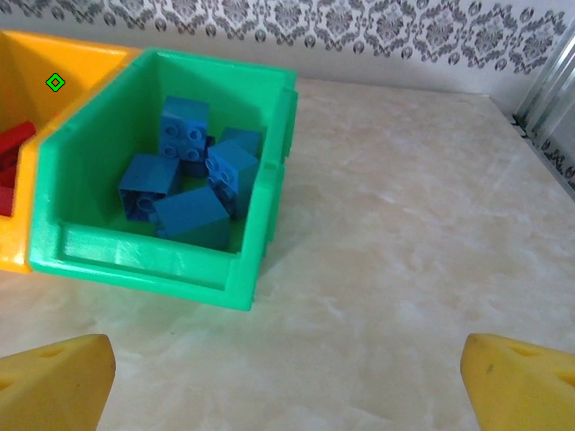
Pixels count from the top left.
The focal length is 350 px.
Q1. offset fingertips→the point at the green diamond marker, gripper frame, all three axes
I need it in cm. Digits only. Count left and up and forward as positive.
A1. 19, 5, 24

